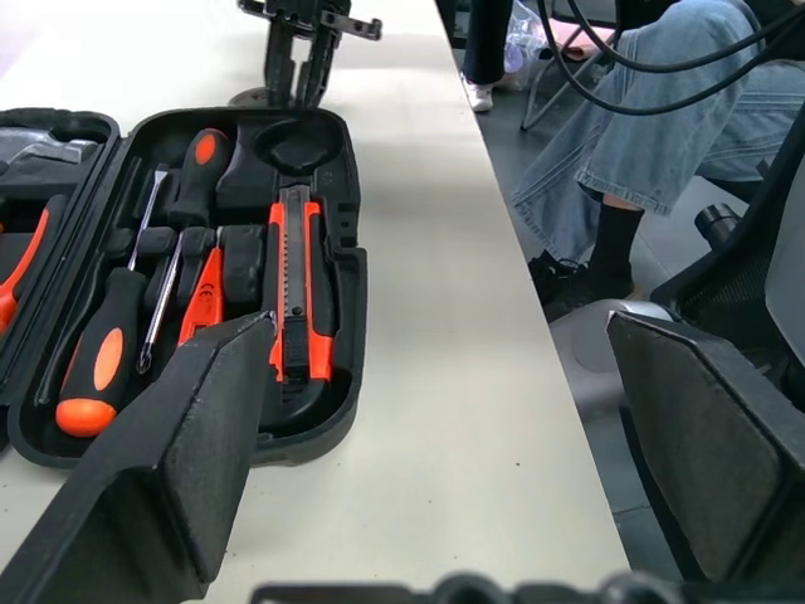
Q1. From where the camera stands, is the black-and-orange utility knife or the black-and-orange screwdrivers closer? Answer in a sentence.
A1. Of the black-and-orange utility knife and the black-and-orange screwdrivers, the one in front from the camera's view is the black-and-orange screwdrivers.

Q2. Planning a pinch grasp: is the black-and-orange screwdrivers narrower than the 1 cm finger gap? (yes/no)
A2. no

